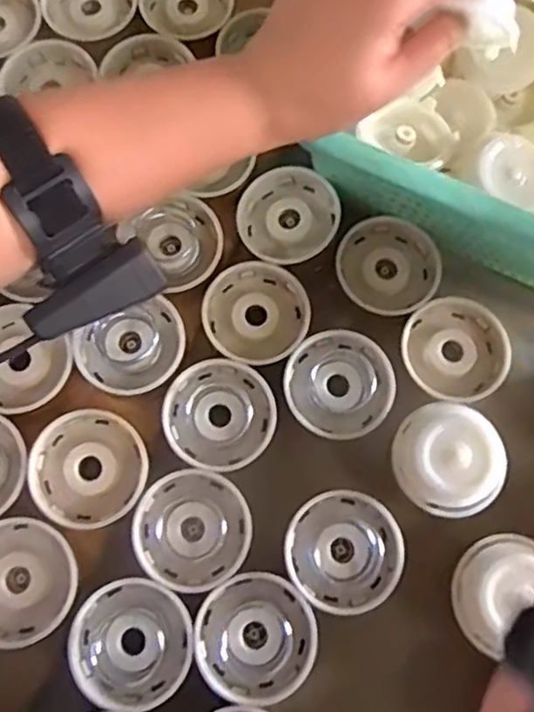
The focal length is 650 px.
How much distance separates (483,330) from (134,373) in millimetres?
227

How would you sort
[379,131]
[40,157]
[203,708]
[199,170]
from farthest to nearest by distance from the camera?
[379,131], [203,708], [199,170], [40,157]

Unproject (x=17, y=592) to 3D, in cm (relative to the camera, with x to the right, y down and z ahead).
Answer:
(-14.2, 13.5, 37.2)

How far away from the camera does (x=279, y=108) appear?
0.994 ft

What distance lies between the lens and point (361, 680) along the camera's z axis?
401 mm

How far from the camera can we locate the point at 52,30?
1.454 ft

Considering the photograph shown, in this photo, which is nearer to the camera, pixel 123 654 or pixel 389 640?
pixel 123 654

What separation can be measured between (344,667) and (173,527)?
139 mm

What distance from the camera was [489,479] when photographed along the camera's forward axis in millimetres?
374

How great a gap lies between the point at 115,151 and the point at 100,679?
0.924ft

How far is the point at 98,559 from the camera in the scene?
15.51 inches

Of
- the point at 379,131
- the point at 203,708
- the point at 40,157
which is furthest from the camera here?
the point at 379,131

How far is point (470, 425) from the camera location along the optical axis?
37.7cm

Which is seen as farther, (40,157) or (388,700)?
(388,700)

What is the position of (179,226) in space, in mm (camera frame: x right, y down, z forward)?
(-58, -85, 421)

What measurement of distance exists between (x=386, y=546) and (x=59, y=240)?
10.09 inches

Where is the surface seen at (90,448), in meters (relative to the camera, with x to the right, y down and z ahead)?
(-0.105, 0.055, 0.387)

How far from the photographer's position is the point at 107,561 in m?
0.395

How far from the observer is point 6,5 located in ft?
1.493

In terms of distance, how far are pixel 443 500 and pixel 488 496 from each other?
2.6 centimetres

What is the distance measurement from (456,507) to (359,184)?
20.4 cm

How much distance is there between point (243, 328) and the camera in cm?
41.4
